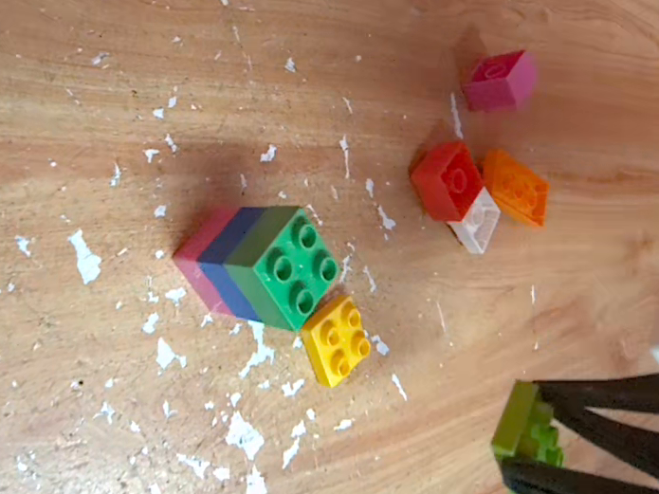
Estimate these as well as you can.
Looking at the picture, what's the actual width of the green brick at column 282, row 265 (centimeters)?
3.6
i need the depth for the small yellow lego brick at column 338, row 344
[centimeters]
31.2
Figure out whether the pink brick at column 503, row 80 or the green brick at column 282, row 265 is nearer the camera.
green brick
